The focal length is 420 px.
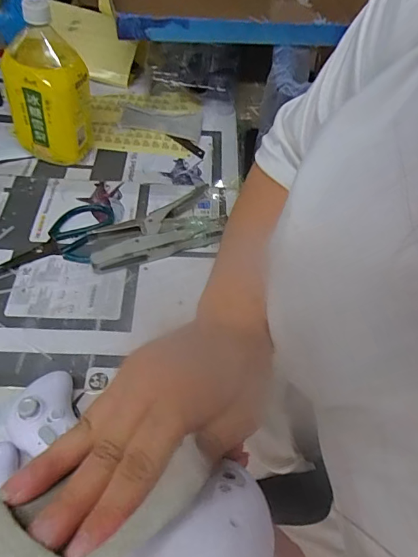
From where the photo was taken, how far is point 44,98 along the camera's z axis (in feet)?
1.72

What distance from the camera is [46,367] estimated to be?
442 millimetres

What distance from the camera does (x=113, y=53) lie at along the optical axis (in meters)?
0.73

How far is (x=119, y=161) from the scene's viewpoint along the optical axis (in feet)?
2.10

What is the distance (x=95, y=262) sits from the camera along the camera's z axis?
0.50 meters

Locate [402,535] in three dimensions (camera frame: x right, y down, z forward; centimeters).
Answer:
(6.6, 8.8, 14.4)

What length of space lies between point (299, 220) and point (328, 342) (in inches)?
2.37

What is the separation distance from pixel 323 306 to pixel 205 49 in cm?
59.8

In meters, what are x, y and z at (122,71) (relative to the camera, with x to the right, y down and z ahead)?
(-0.152, -0.364, 0.738)

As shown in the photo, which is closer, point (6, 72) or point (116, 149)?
point (6, 72)

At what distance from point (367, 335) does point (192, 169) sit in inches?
19.85

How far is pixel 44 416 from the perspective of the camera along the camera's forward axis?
37.1cm

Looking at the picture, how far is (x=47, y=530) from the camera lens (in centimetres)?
14.5

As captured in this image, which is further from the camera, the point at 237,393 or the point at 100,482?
the point at 237,393

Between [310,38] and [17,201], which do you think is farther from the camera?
[310,38]

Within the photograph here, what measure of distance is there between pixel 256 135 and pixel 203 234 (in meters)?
0.28

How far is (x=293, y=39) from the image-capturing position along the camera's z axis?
0.67 meters

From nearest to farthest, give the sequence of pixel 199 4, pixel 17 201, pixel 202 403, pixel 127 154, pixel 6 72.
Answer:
1. pixel 202 403
2. pixel 6 72
3. pixel 17 201
4. pixel 127 154
5. pixel 199 4

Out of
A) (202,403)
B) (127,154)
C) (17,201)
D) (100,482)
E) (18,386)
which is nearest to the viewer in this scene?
(100,482)

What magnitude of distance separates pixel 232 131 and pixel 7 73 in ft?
1.11

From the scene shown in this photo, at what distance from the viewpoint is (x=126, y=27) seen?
1.967 ft

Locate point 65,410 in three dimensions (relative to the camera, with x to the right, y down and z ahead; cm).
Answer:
(-13.1, 12.1, 38.3)
